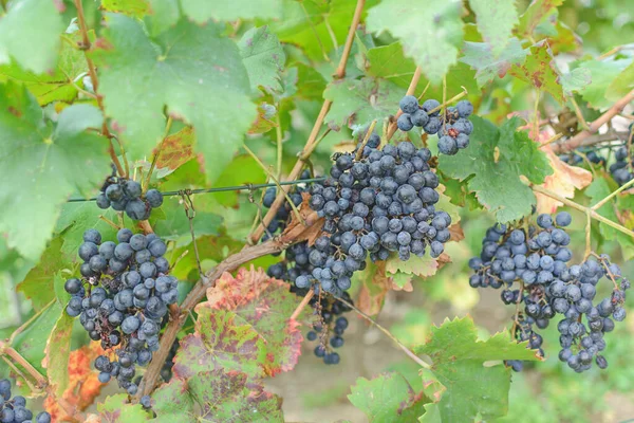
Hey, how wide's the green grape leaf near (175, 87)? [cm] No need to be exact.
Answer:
14 centimetres
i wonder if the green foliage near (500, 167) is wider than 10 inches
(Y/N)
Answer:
N
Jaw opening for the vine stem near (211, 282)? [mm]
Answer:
14 millimetres
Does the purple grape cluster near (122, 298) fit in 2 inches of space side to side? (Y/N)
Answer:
N
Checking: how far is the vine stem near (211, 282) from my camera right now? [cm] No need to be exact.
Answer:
94 centimetres
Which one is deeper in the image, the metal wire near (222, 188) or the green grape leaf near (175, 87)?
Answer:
the metal wire
